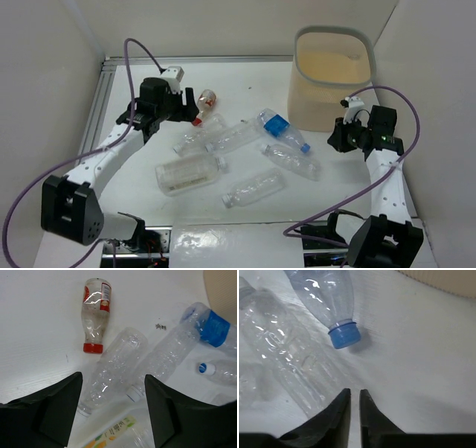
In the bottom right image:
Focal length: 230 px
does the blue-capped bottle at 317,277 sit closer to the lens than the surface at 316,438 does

no

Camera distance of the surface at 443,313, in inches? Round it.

It's 11 in away.

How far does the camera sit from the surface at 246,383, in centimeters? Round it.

Roughly 32 cm from the viewpoint.

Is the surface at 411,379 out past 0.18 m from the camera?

yes

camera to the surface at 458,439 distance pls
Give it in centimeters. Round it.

I'd say 3 cm.

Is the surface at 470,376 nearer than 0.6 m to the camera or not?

yes

